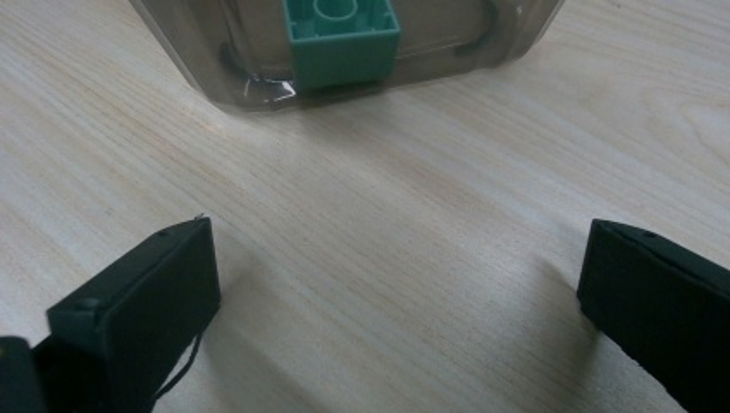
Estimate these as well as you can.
Could you figure out which of the spot at (x=178, y=100) and the teal-green brick at (x=343, y=40) is farther away?
From the camera's viewpoint, the farther of the spot at (x=178, y=100) and the teal-green brick at (x=343, y=40) is the spot at (x=178, y=100).
Range to the bin wall at (x=214, y=52)? I need it in centimeters.
The bin wall at (x=214, y=52) has a depth from the camera of 12.3 centimetres.
At what distance from the camera does the spot at (x=529, y=136) appear? I need it in centimeters.
Along the camera's viewing axis, the spot at (x=529, y=136) is 12.0 centimetres out.
camera to the spot at (x=252, y=265) distance pls
I need it in centimeters.
From where the picture was taken, the spot at (x=252, y=265) is about 10.1 centimetres away.
In this picture, how far from the camera is the spot at (x=625, y=305)? I need it in centimeters.
The camera is separated from the spot at (x=625, y=305) by 7.2 centimetres.
How far is the spot at (x=279, y=186) from me, looking through this camera? I need it in centimeters.
The estimated depth of the spot at (x=279, y=186) from the camera is 11.2 centimetres.
